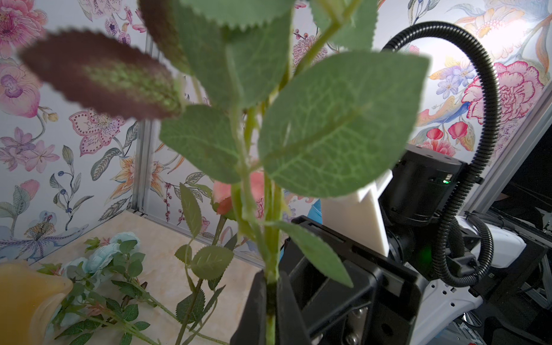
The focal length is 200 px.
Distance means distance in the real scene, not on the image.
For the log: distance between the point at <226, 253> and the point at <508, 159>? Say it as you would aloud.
seventy-eight centimetres
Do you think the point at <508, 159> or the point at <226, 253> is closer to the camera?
the point at <226, 253>
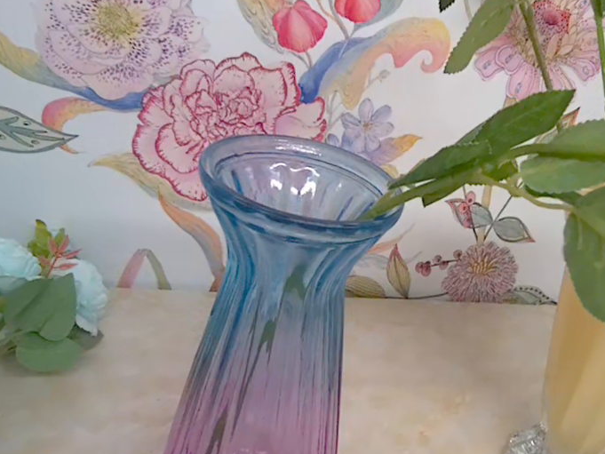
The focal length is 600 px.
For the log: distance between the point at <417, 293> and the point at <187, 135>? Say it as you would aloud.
twenty-nine centimetres
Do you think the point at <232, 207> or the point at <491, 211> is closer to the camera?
the point at <232, 207>
